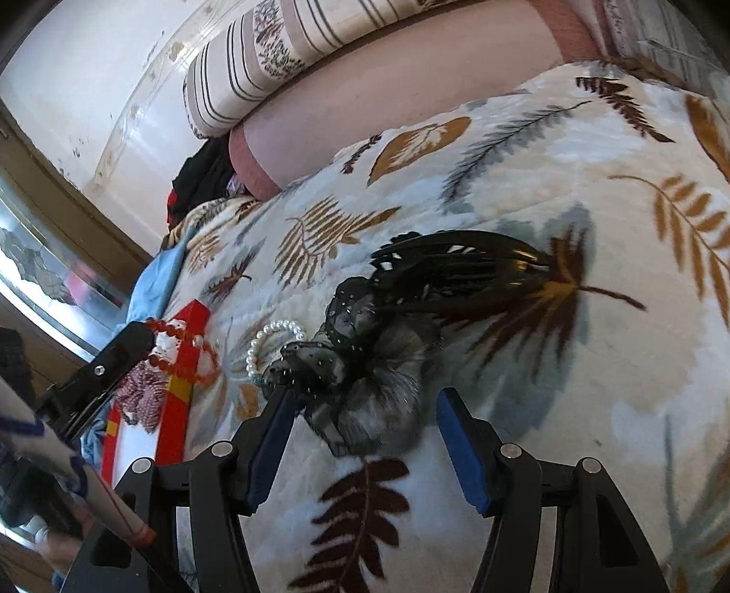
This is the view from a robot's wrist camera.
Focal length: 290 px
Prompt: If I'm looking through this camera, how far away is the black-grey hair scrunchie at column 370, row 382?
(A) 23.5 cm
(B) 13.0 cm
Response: (B) 13.0 cm

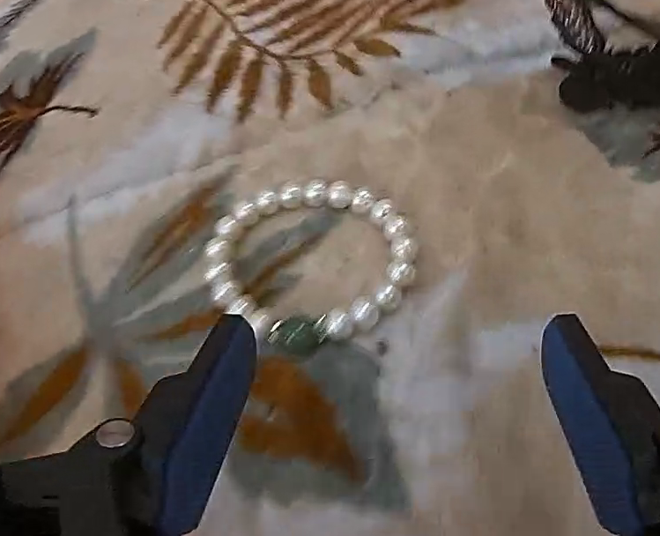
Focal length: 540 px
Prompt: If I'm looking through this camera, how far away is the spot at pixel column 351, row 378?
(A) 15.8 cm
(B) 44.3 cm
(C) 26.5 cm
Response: (A) 15.8 cm

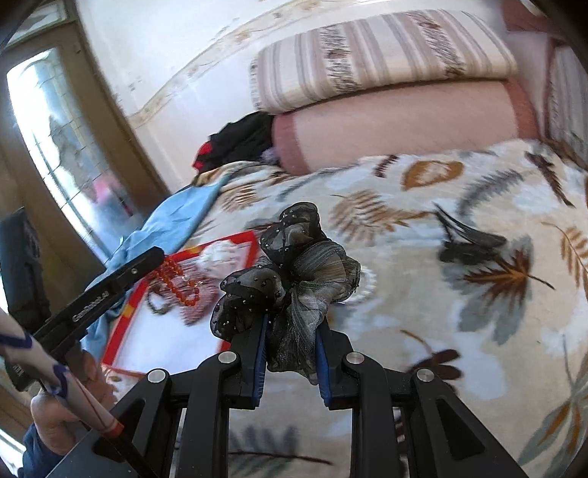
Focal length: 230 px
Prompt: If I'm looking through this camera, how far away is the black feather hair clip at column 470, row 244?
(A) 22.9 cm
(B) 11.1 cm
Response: (A) 22.9 cm

